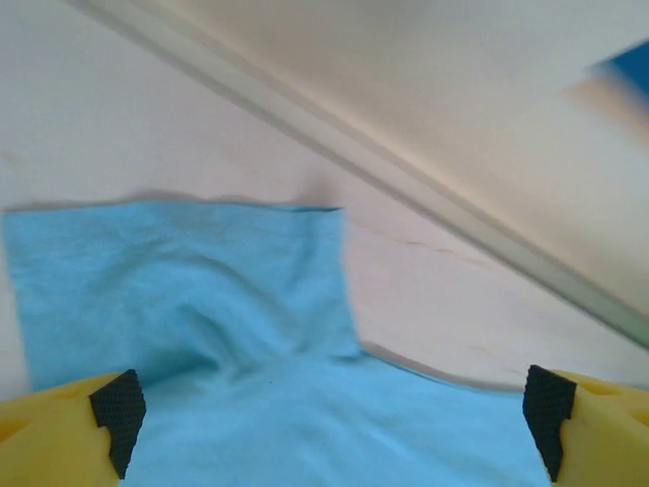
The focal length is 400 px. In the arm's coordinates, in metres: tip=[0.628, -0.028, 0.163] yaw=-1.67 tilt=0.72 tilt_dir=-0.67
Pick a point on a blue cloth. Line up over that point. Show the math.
Blue cloth: pixel (215, 298)
Spot straight below the gripper: (224, 340)
Error right in the image ≈ -0.005 m
Error up in the image ≈ 0.023 m
Image right, in the arm's axes = (cos(yaw), sin(yaw)) = (cos(-1.67), sin(-1.67)) = (-0.099, -0.995)
Image up, in the arm's axes = (-sin(yaw), cos(yaw)) = (0.995, -0.099)
Move = error right × image right + error up × image up = -0.005 × (-0.099, -0.995) + 0.023 × (0.995, -0.099) = (0.023, 0.003) m
New position = tip + move = (0.628, -0.028) + (0.023, 0.003) = (0.651, -0.025) m
Length of the move = √(0.023² + 0.003²) = 0.023 m
Lined up already (within 0.02 m)? 0.023 ≥ 0.02, so no
